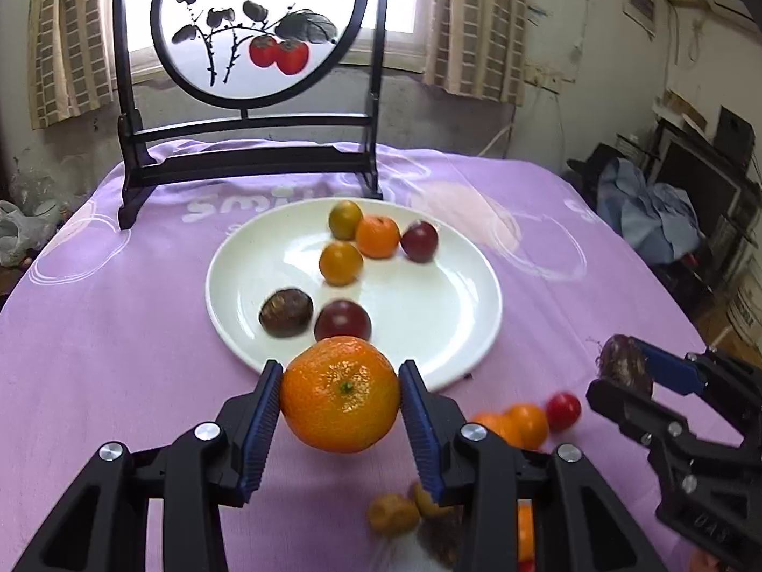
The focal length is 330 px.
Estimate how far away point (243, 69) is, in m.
0.336
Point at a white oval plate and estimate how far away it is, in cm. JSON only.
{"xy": [438, 313], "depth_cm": 28.3}
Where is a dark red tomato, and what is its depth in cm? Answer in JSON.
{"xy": [563, 408], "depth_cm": 19.2}
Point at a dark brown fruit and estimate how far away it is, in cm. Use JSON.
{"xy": [285, 313], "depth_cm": 24.3}
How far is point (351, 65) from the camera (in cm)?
85.1
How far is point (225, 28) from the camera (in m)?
0.299
